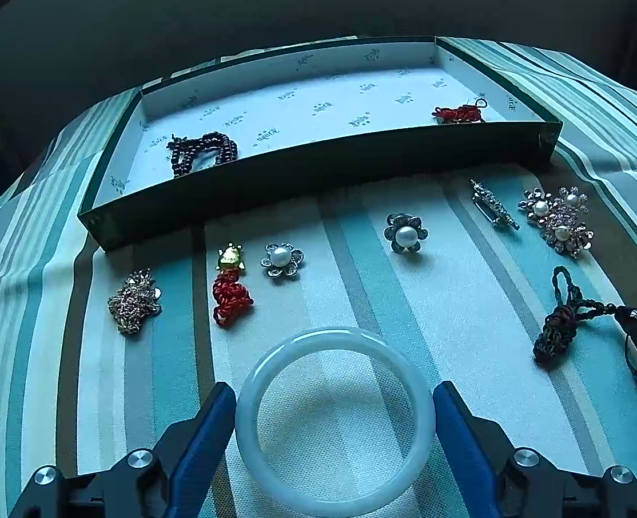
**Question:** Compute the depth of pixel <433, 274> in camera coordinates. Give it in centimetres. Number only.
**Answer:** 16.7

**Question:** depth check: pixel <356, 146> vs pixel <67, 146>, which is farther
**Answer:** pixel <67, 146>

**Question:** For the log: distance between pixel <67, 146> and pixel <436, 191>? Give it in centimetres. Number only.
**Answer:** 48.3

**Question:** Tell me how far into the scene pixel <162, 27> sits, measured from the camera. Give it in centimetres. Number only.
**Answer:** 58.2

